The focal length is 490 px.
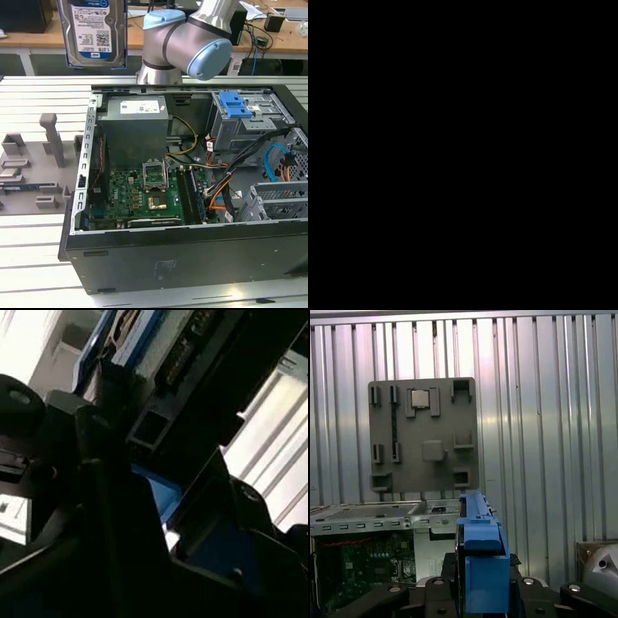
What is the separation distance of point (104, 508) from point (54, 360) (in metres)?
0.426

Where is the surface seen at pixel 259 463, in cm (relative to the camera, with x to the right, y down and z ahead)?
(12.4, -0.1, 58.5)

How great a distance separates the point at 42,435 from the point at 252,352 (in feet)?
0.170

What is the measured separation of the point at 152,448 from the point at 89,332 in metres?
0.379

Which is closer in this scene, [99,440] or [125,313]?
[99,440]

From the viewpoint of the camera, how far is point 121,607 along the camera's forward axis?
0.070m

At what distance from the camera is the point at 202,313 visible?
0.375ft

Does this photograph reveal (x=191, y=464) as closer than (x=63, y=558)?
No

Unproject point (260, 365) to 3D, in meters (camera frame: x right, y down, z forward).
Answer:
(0.025, -0.023, 0.114)

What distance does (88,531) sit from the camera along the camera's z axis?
0.086 meters

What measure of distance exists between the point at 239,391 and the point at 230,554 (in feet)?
0.126

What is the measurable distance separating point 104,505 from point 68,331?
0.415 metres

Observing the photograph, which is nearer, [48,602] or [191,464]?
[48,602]

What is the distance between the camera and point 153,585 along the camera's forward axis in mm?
76

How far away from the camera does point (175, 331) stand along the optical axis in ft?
0.405

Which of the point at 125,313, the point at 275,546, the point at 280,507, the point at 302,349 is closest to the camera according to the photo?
the point at 275,546

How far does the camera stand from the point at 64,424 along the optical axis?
0.379ft

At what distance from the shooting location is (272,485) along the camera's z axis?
0.605 meters

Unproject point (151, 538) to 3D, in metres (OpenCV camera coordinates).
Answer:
(-0.001, 0.013, 0.085)

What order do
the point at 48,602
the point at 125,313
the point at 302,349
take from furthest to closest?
the point at 302,349, the point at 125,313, the point at 48,602

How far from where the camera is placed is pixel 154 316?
14.6 cm

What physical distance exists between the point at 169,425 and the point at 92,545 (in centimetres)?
4.7

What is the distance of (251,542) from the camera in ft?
0.338
